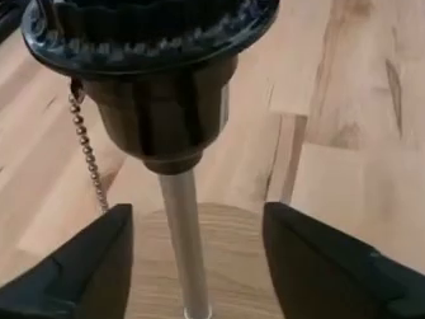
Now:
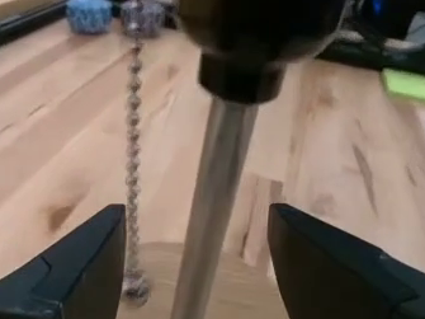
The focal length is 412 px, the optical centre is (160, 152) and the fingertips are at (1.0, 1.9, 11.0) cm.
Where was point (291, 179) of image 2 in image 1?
[315, 112]
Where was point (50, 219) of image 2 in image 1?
[98, 186]
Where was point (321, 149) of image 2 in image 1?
[350, 70]
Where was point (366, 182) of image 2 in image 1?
[394, 102]
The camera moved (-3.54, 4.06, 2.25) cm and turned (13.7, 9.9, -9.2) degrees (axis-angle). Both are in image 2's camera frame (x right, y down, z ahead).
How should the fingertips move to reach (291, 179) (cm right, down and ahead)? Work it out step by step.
Same point in image 1: (315, 112)
Lens distortion: small
Corrected for the turn = (315, 112) rotated by (-13.7, -9.9, 9.2) degrees = (236, 229)
Shift in x = 236 − 291 = -55 px
Pixels from centre = 236 − 160 = 76 px
Depth = (focal length × move right − pixels from centre × move ahead) ÷ shift = (412 × (-3.54) − 76 × 2.25) ÷ (-55) = (-1458.48 − 171) ÷ (-55) = -1629.48 ÷ (-55) = 29.6 cm
Right of the camera = (x − centre x) × depth ÷ focal length = (291 − 160) × 29.6 ÷ 412 = 9.4 cm
Down from the camera = (y − centre y) × depth ÷ focal length = (179 − 152) × 29.6 ÷ 412 = 1.9 cm
Offset = (right, down, depth) − fingertips = (9.4, 1.9, 29.6) − (1.0, 1.9, 11.0) = (8.4, 0.0, 18.6) cm
Between the fingers? no
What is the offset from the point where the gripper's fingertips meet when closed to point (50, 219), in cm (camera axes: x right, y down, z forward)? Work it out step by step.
Same point in image 1: (98, 186)
Lens distortion: small
Corrected for the turn = (98, 186) rotated by (-13.7, -9.9, 9.2) degrees = (4, 275)
Shift in y = 275 − 219 = 56 px
Pixels from centre = 275 − 152 = 123 px
Depth = (focal length × move down − pixels from centre × move ahead) ÷ shift = (412 × 4.06 − 123 × 2.25) ÷ 56 = (1672.72 − 276.75) ÷ 56 = 1395.97 ÷ 56 = 24.9 cm
Right of the camera = (x − centre x) × depth ÷ focal length = (50 − 160) × 24.9 ÷ 412 = -6.6 cm
Down from the camera = (y − centre y) × depth ÷ focal length = (219 − 152) × 24.9 ÷ 412 = 4.0 cm
Offset = (right, down, depth) − fingertips = (-6.6, 4.0, 24.9) − (1.0, 1.9, 11.0) = (-7.6, 2.1, 13.9) cm
Between the fingers? no
